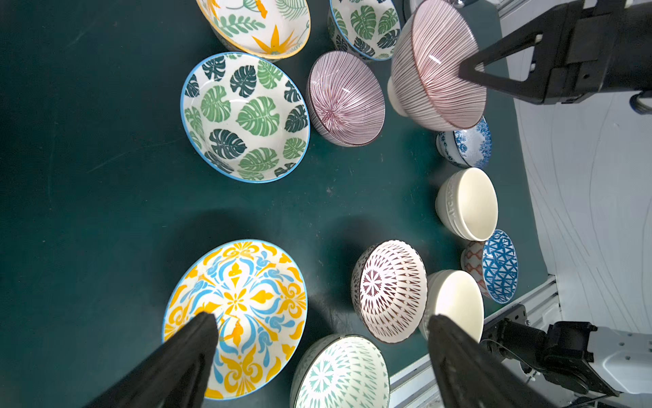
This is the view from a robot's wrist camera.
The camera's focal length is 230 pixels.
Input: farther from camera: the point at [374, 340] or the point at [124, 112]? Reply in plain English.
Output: The point at [374, 340] is further away.
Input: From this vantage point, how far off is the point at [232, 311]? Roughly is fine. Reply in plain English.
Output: 232 mm.
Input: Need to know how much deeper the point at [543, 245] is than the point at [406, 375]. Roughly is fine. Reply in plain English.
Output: By about 286 mm.
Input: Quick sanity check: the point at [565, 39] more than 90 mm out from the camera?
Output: yes
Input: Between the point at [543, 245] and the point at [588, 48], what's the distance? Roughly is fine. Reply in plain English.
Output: Roughly 656 mm in a straight line.
